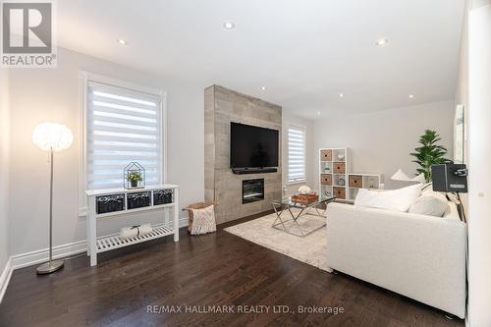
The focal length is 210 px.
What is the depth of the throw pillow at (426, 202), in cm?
174.8
